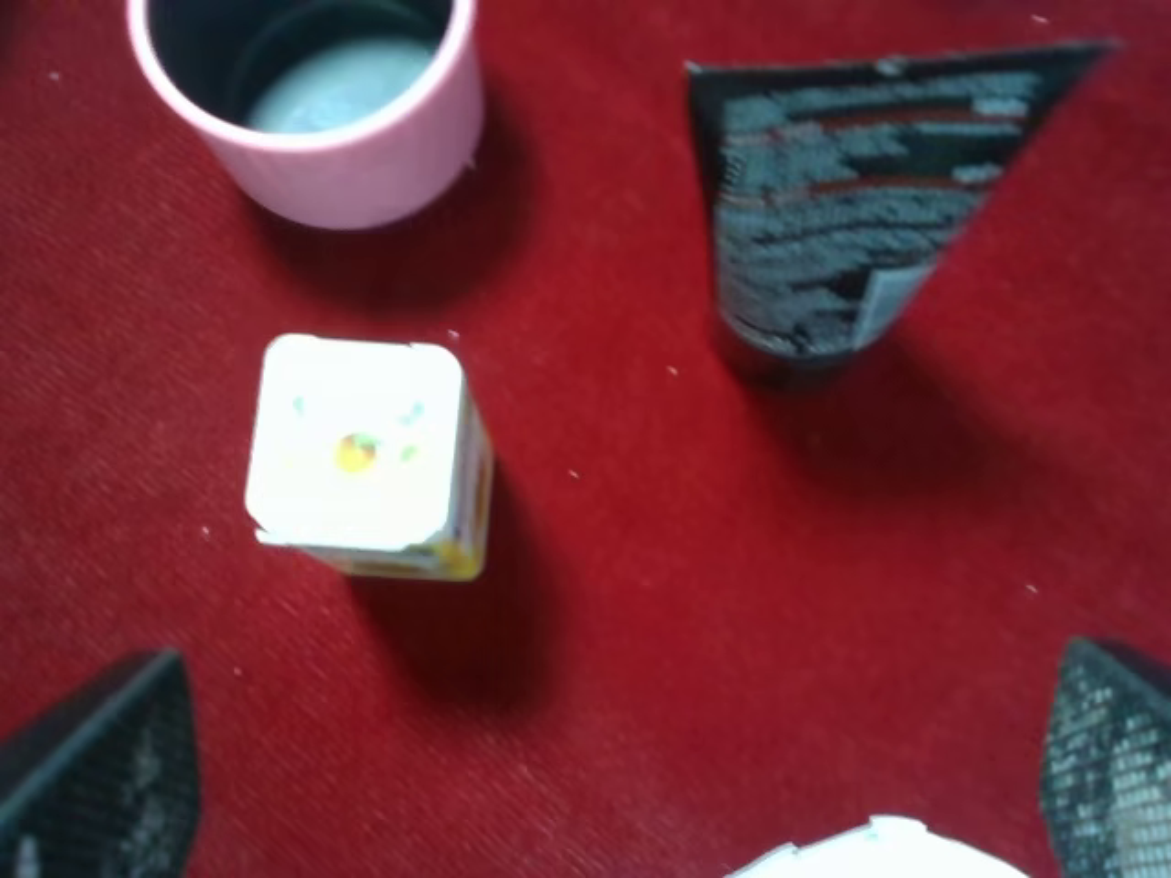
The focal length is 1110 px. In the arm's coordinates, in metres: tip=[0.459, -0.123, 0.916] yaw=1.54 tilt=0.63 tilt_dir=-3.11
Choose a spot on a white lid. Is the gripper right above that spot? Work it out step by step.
White lid: pixel (352, 471)
Going straight down, the gripper lands at: (605, 710)
Error right in the image ≈ -0.051 m
Error up in the image ≈ 0.047 m
Image right, in the arm's axes = (cos(yaw), sin(yaw)) = (cos(1.54), sin(1.54)) = (0.031, 1.000)
Image up, in the arm's axes = (-sin(yaw), cos(yaw)) = (-1.000, 0.031)
Move = error right · image right + error up · image up = -0.051 · (0.031, 1.000) + 0.047 · (-1.000, 0.031) = (-0.049, -0.050) m
Goal = tip + move = (0.459, -0.123) + (-0.049, -0.050) = (0.410, -0.173) m
Distance to move = √((-0.049)² + (-0.050)²) = 0.070 m
Lined up (within 0.02 m)? 0.070 ≥ 0.02, so no
